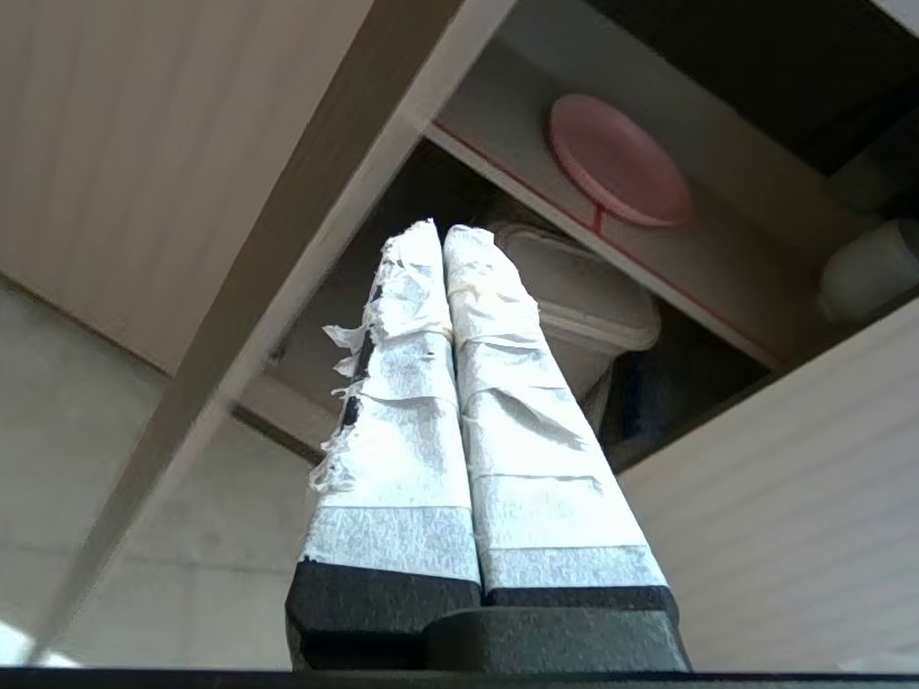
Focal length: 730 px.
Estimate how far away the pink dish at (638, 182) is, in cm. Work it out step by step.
Real span ≈ 19.9 cm
Opposite edges: (550, 109), (686, 222)
Span in the image = √((686 − 550)² + (222 − 109)²) = 177 px
Distance from the camera = focal length × real span ÷ span in the image = 730 × 19.9 ÷ 177 = 82.1 cm
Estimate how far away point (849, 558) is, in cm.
77.9
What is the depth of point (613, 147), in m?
0.878
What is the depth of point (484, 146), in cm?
74.8
